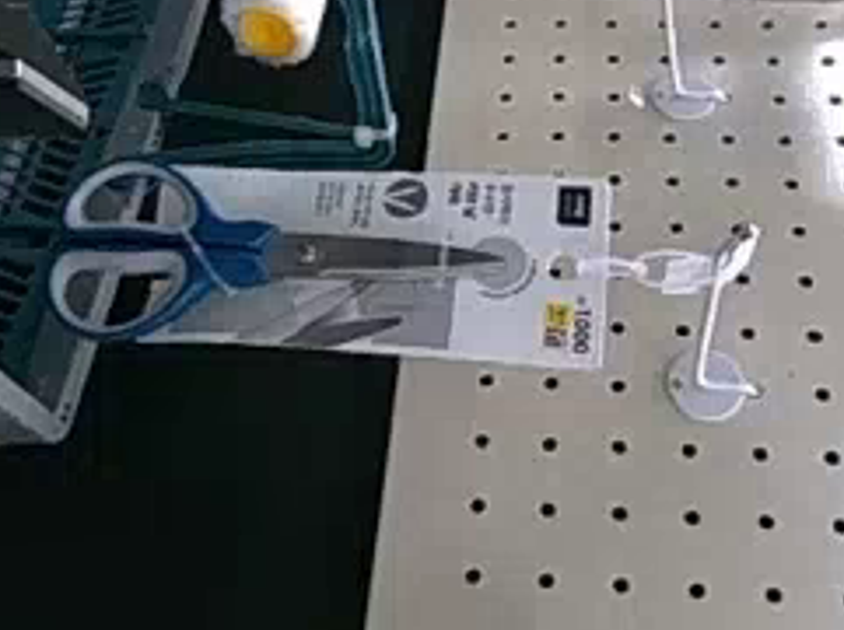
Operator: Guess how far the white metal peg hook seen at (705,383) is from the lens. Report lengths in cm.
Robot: about 32.4cm
